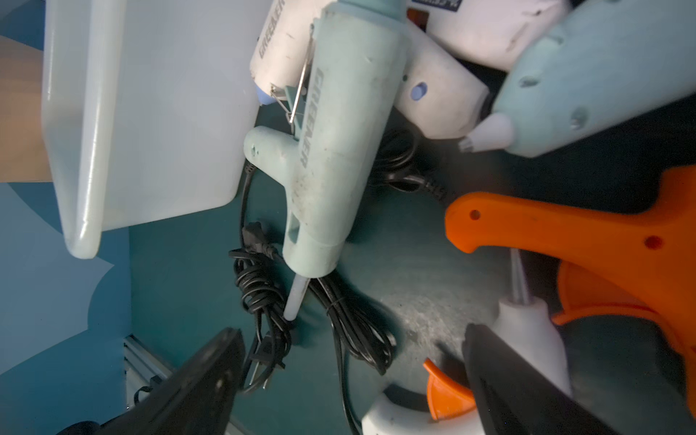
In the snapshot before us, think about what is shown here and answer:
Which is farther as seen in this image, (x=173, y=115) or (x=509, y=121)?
(x=173, y=115)

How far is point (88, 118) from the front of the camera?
151mm

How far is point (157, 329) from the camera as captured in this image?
437mm

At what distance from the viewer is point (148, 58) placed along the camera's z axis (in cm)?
15.6

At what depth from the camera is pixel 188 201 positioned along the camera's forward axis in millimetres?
225

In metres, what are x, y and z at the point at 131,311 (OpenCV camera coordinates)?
(-0.472, 0.215, 0.530)

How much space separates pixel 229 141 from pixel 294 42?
0.364 ft

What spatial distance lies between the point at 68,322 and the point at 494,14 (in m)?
0.827

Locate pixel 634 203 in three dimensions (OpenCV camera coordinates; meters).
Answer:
(0.123, 0.000, 0.104)

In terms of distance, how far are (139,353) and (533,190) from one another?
704 mm

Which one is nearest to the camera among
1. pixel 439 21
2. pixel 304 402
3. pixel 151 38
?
pixel 439 21

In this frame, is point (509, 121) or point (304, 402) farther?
point (304, 402)

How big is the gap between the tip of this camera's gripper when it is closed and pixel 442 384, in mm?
81

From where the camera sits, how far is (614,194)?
108mm

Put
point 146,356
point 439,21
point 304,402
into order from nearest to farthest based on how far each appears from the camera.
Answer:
point 439,21
point 304,402
point 146,356

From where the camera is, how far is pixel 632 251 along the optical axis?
92 mm

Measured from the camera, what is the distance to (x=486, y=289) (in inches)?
5.42

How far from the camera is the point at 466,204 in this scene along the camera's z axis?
0.390 ft

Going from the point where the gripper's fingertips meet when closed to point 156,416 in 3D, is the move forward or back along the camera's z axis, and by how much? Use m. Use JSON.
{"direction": "back", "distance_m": 0.039}

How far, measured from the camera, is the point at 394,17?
0.107 metres

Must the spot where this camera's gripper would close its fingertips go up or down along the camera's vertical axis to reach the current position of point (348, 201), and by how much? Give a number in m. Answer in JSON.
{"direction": "up", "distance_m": 0.053}

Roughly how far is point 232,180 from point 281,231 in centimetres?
7.8

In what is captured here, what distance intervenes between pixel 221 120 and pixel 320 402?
247mm

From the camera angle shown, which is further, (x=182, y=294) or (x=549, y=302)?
(x=182, y=294)

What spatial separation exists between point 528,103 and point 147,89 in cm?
21.7

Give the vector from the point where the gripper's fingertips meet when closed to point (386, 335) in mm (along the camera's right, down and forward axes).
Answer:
(27, 36, 79)

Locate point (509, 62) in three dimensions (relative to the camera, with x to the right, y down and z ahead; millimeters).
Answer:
(78, -64, 117)
